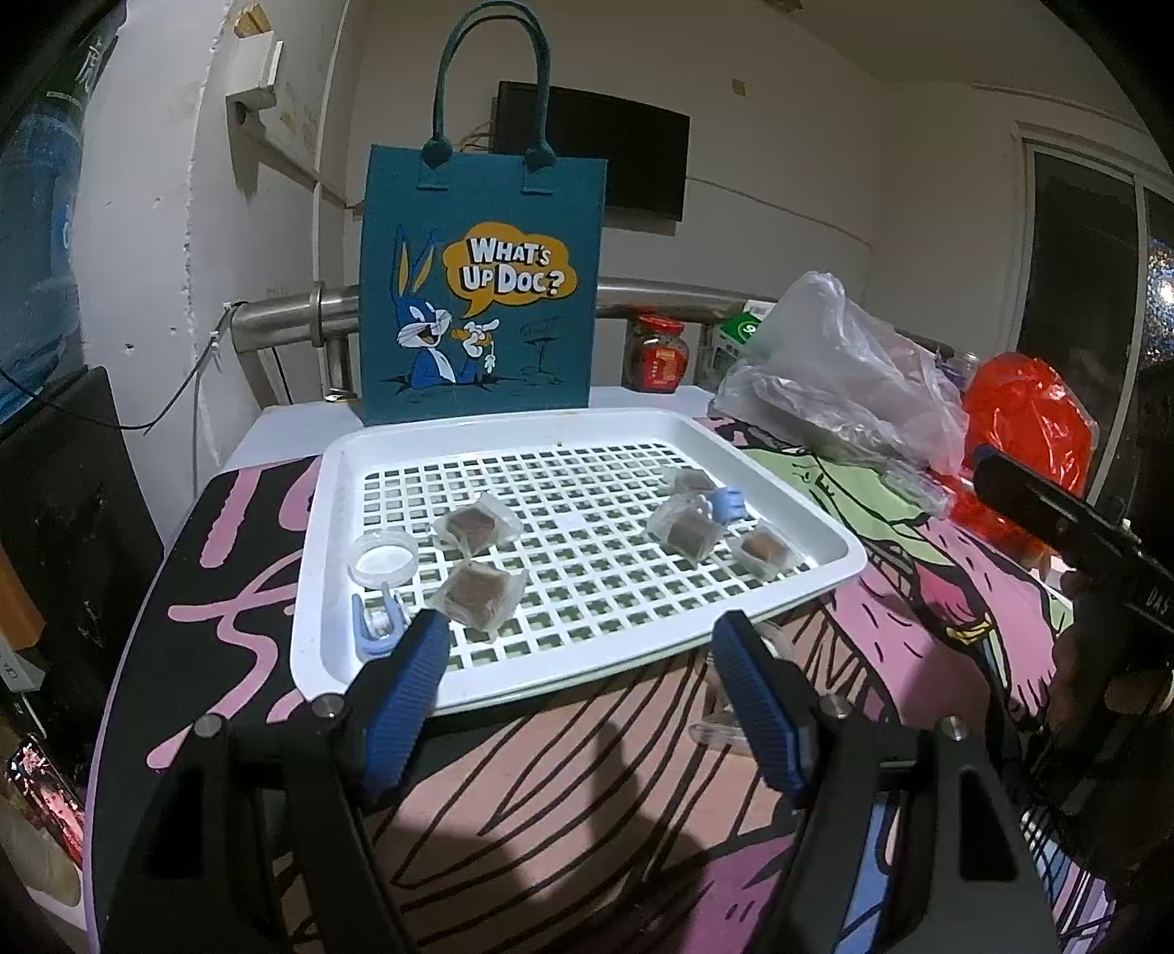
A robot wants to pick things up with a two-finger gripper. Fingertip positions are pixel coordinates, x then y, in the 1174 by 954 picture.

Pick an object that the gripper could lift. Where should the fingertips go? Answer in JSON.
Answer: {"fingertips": [[648, 502], [758, 525]]}

